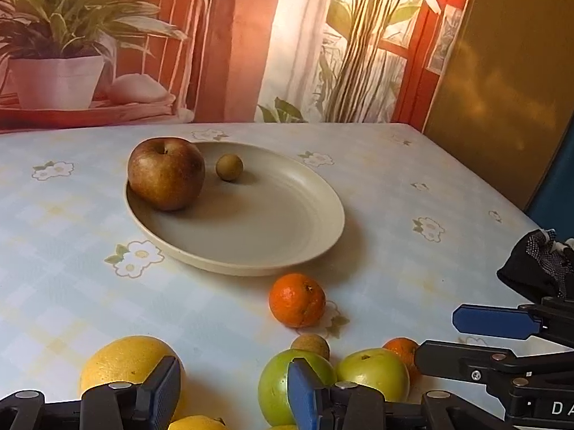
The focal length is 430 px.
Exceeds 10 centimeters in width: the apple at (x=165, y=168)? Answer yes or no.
No
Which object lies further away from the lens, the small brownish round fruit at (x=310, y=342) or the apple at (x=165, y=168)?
The apple
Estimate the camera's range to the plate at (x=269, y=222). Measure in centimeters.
38.3 centimeters
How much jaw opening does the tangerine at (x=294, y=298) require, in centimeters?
3.9 centimeters
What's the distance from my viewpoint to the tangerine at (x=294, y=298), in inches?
11.1 inches
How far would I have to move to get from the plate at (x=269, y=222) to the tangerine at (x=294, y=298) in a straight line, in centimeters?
11.8 centimeters
